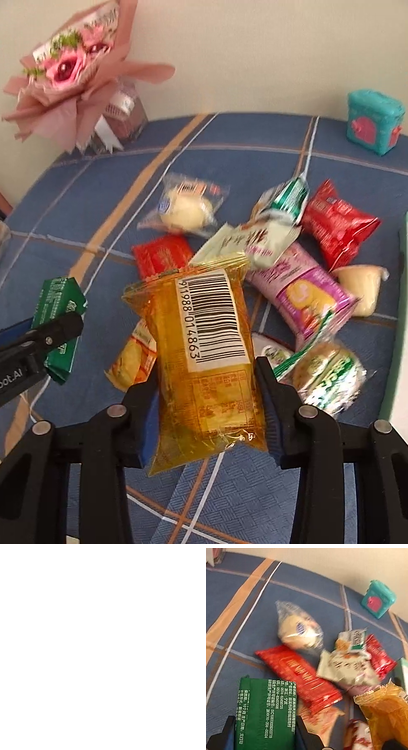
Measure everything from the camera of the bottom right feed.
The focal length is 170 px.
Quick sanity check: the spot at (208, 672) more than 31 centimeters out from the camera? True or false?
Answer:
False.
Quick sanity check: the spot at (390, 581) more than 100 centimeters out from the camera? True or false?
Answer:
False.
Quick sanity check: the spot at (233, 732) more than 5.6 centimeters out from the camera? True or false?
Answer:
True.
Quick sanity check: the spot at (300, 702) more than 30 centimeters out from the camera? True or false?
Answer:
False.
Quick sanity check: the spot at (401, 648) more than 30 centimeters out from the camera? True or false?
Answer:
True.
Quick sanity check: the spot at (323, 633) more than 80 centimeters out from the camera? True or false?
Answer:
False.
